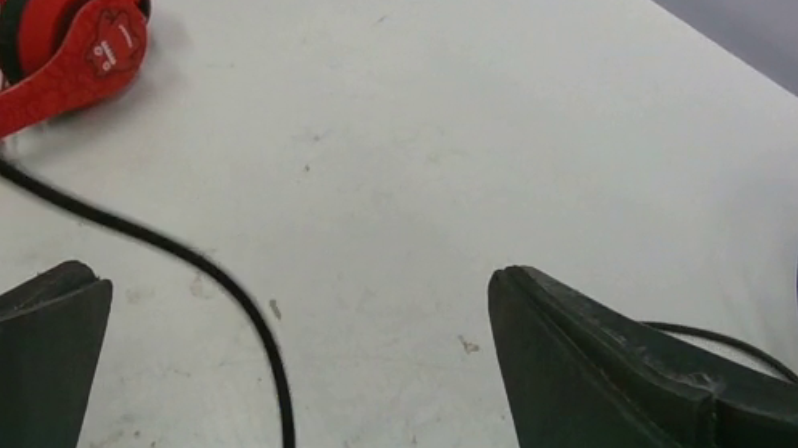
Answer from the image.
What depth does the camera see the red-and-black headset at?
394 millimeters

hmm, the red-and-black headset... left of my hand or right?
left

